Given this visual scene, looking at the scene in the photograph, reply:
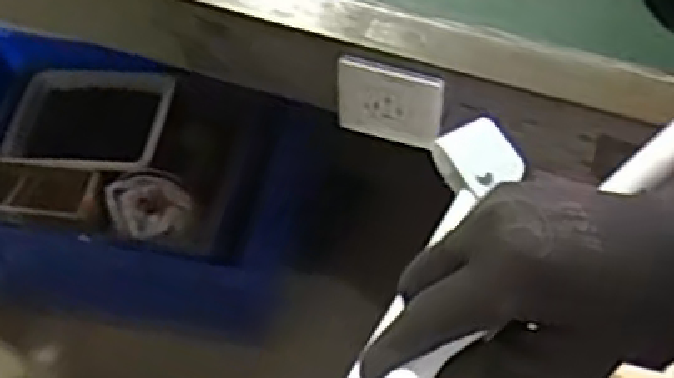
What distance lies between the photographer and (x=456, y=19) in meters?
0.77

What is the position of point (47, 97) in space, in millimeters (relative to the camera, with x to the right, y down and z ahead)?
(-500, -161, 1654)

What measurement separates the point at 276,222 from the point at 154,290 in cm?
37.4

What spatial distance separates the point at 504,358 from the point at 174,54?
1.867 ft

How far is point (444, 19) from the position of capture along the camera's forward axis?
764mm

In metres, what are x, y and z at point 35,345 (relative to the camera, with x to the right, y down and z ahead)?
(-0.483, 0.249, 1.577)

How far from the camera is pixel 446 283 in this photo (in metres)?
0.36

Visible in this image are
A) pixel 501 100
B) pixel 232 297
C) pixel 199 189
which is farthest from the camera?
pixel 199 189

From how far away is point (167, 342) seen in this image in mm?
1570

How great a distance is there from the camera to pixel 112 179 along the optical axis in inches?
57.37

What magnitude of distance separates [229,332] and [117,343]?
0.20 m

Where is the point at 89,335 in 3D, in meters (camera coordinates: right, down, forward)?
(-0.397, 0.233, 1.572)

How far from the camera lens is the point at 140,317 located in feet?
5.02

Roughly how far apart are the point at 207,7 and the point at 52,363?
0.97 meters

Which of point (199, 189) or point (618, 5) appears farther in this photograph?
point (199, 189)

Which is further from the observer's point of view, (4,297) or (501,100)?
(4,297)

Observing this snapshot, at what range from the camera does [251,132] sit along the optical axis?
66.36 inches

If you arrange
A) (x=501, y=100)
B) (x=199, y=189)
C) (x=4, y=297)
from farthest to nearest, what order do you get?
1. (x=199, y=189)
2. (x=4, y=297)
3. (x=501, y=100)

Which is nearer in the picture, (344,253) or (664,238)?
(664,238)

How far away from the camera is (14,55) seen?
1569mm

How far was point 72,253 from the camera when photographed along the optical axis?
142.0 cm

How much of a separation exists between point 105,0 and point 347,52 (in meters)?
0.22

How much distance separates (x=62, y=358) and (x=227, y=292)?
1.088ft
